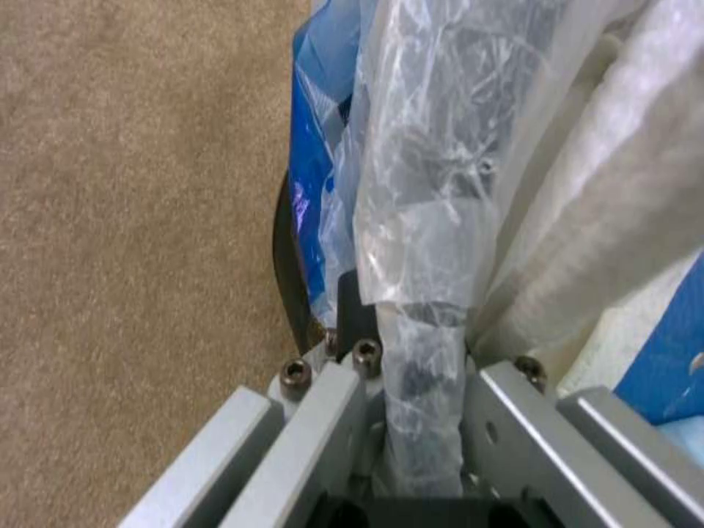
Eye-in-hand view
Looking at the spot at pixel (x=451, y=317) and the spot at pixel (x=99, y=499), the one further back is the spot at pixel (x=99, y=499).
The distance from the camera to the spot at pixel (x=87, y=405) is 27.9 centimetres.
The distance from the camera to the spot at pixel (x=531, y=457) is 7.3 centimetres.
